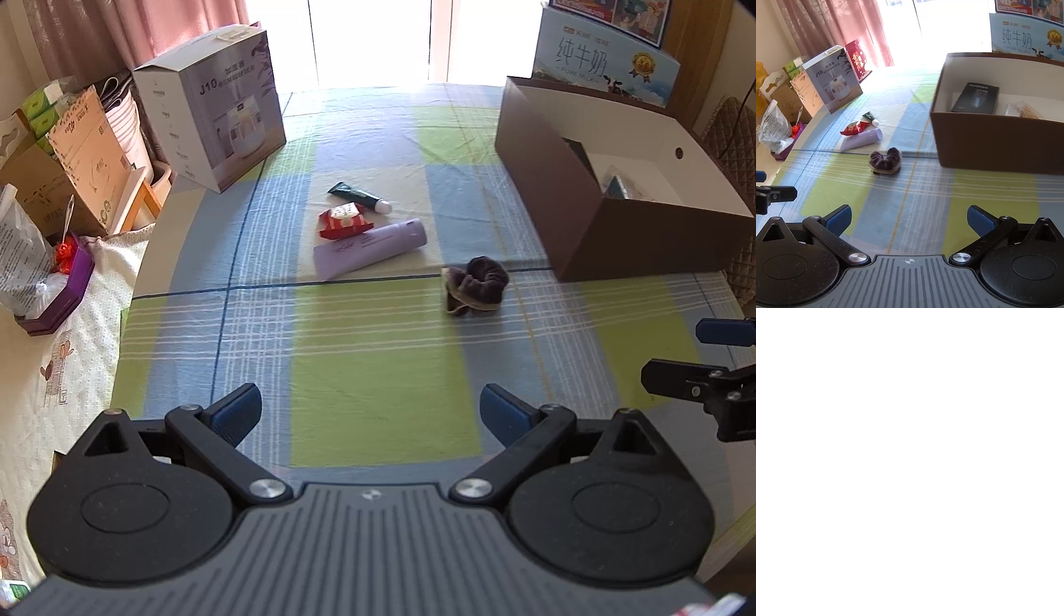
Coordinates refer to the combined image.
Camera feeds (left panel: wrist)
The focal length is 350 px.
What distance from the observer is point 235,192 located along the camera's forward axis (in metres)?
0.416

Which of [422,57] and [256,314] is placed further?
[422,57]

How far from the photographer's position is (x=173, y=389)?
11.03 inches

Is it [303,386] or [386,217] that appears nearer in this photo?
[303,386]

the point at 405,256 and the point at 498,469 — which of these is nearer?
the point at 498,469

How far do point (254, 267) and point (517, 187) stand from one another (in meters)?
0.329

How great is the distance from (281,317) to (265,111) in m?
0.282

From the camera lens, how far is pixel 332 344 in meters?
0.304

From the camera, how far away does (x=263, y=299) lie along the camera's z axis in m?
0.331

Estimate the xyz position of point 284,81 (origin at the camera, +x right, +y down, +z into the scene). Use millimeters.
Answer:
(-409, -1035, 1391)

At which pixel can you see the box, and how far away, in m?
(628, 236), 0.266 m

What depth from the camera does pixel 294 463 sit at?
247 millimetres

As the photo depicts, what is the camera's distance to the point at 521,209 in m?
0.387

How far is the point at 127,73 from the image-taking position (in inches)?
36.77

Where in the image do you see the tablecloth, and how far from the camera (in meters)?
[379,379], 0.285 meters

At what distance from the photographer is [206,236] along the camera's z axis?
379mm

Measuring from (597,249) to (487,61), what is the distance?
159.4cm

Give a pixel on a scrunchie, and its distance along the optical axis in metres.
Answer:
[476,283], 0.289 metres

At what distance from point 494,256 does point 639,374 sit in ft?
0.650

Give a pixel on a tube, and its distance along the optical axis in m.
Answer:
[369,247], 0.336 m

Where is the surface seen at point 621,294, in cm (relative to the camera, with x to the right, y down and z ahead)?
(27.9, -0.9, 32.0)
